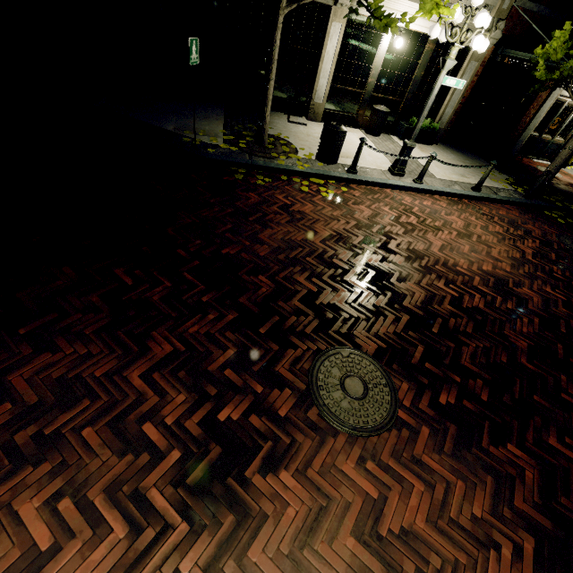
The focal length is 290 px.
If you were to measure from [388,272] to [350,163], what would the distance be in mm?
4423

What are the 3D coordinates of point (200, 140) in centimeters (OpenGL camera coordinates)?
(-207, 354, -693)

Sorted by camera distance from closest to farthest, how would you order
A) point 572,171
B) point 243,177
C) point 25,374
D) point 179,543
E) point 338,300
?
point 179,543, point 25,374, point 338,300, point 243,177, point 572,171

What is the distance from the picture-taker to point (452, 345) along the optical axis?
401cm

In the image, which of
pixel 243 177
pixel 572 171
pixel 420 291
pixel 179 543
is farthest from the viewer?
pixel 572 171

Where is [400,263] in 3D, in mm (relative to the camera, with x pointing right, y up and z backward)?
(2073, 415, -5203)

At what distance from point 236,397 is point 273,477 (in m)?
0.79

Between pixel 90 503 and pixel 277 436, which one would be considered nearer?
pixel 90 503

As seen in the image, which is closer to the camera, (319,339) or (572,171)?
(319,339)

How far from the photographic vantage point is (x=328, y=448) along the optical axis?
2.73m

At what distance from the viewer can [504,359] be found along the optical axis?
4016mm

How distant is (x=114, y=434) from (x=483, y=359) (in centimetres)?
446

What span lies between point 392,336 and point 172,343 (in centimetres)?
281

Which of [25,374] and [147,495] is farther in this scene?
[25,374]

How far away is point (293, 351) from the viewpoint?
3416 millimetres

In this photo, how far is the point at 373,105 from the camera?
1009cm

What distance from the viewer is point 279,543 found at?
218 cm

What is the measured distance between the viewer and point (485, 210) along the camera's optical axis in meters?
7.89

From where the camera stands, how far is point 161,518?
2145mm

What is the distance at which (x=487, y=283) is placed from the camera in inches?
209

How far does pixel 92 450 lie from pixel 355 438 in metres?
2.34

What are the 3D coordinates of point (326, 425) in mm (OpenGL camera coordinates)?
(400, -1397, -2875)

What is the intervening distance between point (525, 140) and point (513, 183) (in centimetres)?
479
